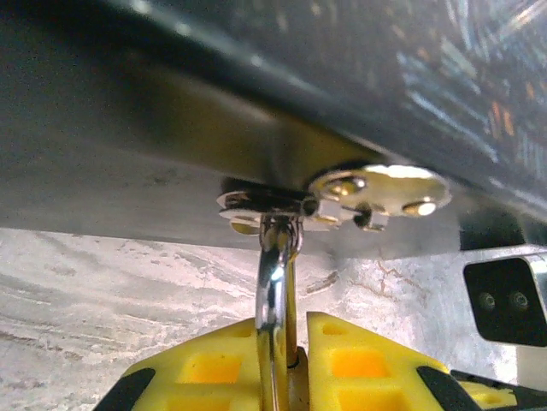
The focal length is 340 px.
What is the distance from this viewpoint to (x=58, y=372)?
0.105 m

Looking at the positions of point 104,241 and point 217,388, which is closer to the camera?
point 217,388

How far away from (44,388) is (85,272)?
36 mm

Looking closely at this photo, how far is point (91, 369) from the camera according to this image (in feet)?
0.363

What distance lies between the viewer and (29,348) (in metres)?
0.101

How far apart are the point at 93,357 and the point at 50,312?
2.1cm

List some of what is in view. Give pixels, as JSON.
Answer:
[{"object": "hasp", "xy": [376, 190]}]

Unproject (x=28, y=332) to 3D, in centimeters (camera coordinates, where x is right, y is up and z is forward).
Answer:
(-7.6, -3.9, 10.1)

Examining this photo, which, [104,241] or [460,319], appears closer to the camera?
[104,241]

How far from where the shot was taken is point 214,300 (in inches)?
5.50

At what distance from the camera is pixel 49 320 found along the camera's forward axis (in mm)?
104

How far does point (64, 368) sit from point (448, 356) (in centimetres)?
25.7

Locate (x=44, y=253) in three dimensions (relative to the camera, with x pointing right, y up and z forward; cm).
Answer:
(-7.4, -1.5, 10.5)

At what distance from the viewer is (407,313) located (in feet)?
0.737

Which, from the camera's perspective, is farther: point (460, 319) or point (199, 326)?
point (460, 319)

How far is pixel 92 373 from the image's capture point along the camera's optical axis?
11.1 centimetres

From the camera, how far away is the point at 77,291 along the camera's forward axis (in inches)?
4.32

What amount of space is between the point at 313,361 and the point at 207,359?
0.023 metres
